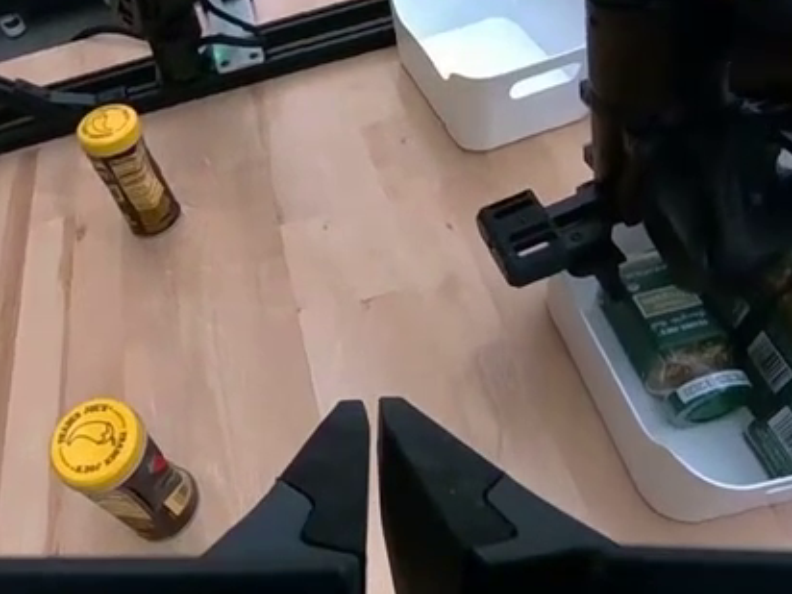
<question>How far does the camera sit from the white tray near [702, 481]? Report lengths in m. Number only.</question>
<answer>0.297</answer>
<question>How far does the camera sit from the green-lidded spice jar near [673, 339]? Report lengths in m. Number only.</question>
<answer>0.354</answer>
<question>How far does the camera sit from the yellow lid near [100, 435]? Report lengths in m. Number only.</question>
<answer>0.325</answer>
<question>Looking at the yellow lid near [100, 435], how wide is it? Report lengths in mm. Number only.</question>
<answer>47</answer>
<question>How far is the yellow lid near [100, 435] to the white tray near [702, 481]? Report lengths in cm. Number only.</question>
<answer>30.1</answer>
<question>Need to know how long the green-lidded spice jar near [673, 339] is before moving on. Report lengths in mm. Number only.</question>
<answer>103</answer>
